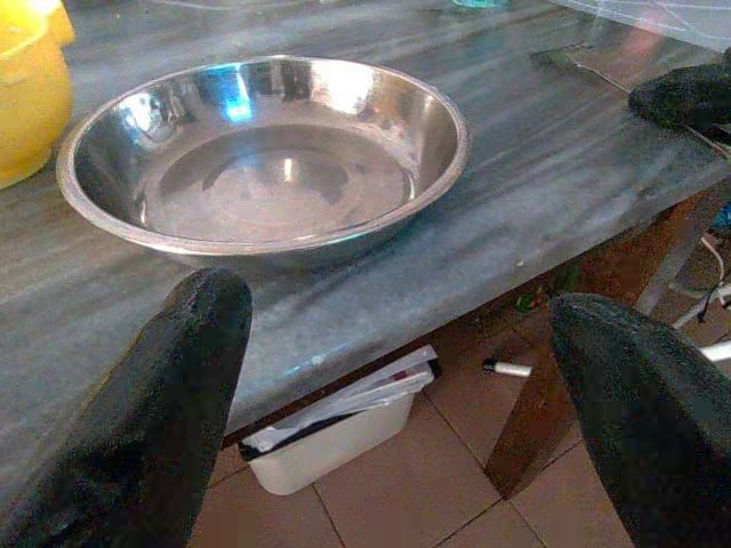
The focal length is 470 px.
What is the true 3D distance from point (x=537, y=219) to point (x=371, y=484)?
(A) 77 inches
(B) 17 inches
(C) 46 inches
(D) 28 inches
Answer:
D
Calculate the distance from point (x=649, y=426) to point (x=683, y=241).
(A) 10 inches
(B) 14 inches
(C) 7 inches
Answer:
B
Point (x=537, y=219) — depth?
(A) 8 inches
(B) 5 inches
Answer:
A
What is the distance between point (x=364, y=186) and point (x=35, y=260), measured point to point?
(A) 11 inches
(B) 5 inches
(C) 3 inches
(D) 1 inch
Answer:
B
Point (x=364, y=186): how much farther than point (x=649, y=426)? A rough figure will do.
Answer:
6 inches
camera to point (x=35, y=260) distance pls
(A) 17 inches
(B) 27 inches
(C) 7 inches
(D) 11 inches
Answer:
C
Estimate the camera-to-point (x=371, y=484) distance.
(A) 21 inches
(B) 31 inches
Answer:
B
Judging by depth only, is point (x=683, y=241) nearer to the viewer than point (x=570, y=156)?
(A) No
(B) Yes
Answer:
A
